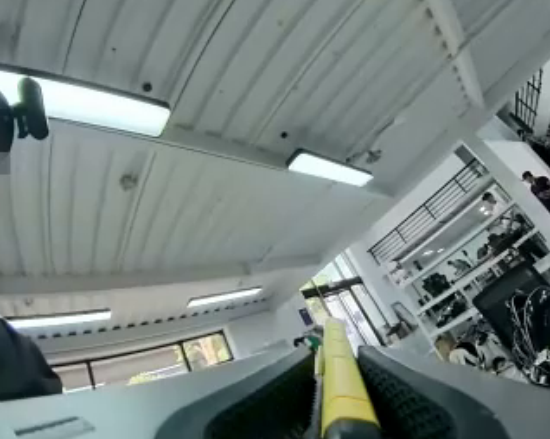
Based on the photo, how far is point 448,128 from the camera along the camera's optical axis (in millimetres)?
3123

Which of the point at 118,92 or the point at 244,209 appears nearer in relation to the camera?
the point at 118,92

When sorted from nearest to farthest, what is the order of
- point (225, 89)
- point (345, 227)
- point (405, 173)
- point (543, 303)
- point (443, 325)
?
point (543, 303), point (225, 89), point (443, 325), point (405, 173), point (345, 227)

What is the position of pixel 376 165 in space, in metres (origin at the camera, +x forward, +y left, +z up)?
(3.244, -1.319, 0.736)

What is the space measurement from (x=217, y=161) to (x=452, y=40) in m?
2.31

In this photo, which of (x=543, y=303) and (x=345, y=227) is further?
(x=345, y=227)

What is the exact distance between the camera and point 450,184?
744.9cm

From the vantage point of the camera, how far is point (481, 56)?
2.10 metres

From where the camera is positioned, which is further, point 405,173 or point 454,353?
point 405,173

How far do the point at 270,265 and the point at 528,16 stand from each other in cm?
499.4

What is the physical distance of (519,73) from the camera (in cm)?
231.2

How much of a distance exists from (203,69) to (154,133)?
525mm

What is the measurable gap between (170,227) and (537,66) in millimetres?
5029

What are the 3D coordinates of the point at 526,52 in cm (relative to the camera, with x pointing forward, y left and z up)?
(217.9, -331.1, 240.5)

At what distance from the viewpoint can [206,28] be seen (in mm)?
1333

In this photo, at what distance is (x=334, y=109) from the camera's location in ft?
7.24

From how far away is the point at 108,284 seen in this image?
8.896ft

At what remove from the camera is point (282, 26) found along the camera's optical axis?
4.801 feet

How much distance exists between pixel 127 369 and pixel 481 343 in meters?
5.20

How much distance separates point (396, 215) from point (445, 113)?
6.35 metres

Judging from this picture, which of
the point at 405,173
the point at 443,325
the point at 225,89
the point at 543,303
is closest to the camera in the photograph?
the point at 543,303

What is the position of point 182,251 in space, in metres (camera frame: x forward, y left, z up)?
(3.067, 1.079, -0.365)

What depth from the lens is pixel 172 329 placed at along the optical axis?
4.52 m
